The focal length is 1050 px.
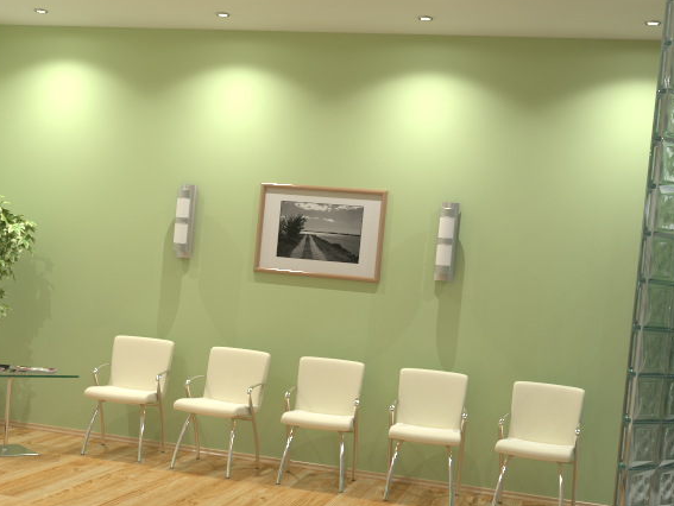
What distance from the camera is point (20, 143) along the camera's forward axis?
28.6 ft

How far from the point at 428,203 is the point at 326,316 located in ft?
3.77

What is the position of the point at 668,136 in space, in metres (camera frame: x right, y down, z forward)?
(1.39, -0.49, 4.56)

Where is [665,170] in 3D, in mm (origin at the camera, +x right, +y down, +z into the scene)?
(1376, -343, 4562)

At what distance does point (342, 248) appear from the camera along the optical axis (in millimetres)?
8070

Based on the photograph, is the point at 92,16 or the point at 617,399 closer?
the point at 617,399

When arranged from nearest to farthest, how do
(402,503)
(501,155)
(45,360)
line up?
(402,503) < (501,155) < (45,360)

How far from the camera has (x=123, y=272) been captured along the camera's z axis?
27.8ft

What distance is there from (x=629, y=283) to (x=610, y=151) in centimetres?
94

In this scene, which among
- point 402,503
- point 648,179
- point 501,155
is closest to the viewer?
point 648,179

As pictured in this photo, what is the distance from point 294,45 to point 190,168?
4.09ft

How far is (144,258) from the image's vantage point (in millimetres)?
8436

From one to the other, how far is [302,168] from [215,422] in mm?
2109

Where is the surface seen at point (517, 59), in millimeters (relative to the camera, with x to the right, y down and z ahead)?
(1302, -1393, 7842)

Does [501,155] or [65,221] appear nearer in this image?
[501,155]

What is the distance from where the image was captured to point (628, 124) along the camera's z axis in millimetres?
7649

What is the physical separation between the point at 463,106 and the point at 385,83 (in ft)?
1.99

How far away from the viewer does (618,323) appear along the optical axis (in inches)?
299

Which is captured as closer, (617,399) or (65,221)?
(617,399)

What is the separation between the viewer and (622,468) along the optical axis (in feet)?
14.9

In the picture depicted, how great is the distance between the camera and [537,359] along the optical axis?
304 inches

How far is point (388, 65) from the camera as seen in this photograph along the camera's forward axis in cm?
805

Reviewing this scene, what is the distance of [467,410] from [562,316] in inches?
38.2
